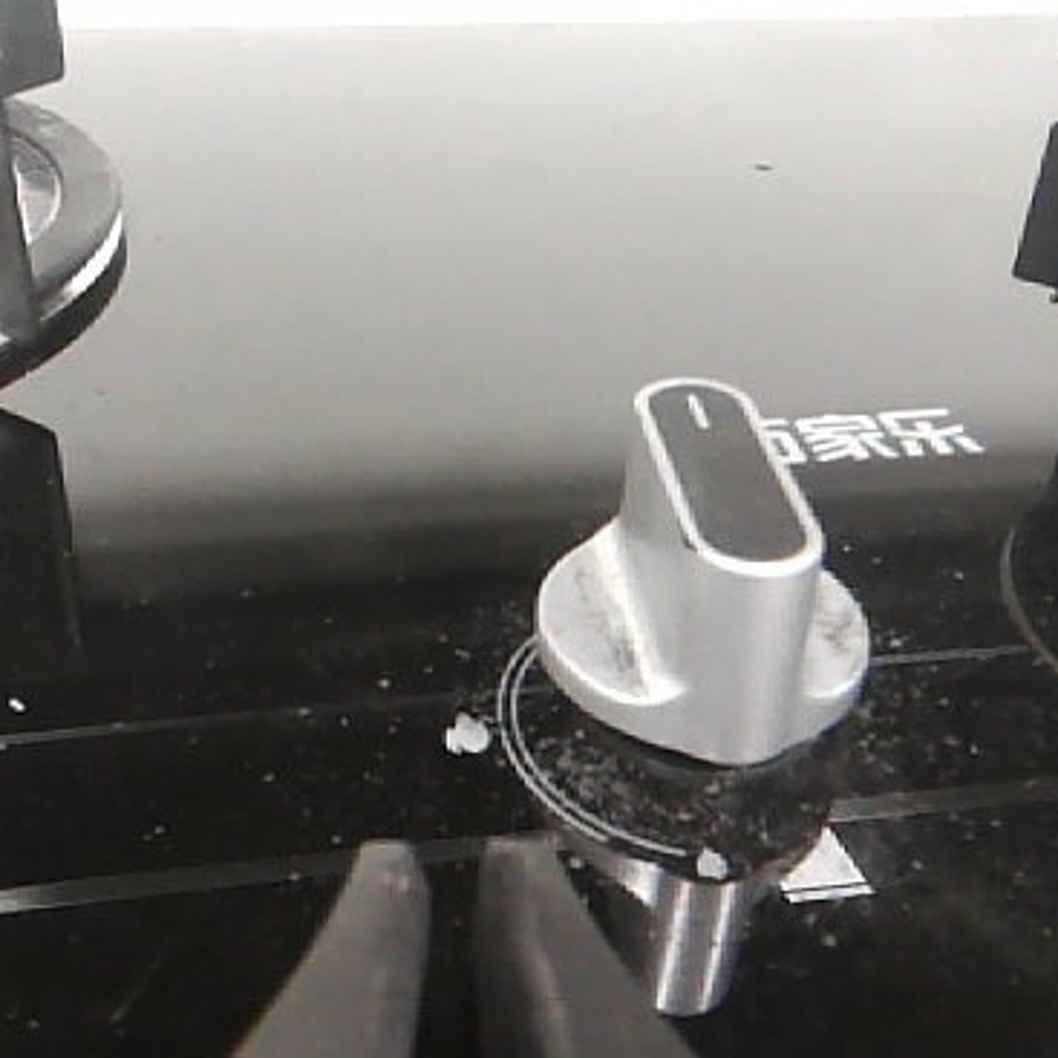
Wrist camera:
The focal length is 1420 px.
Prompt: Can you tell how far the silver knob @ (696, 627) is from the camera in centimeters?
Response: 16.2 cm

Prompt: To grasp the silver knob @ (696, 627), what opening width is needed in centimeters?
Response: 3.7 cm

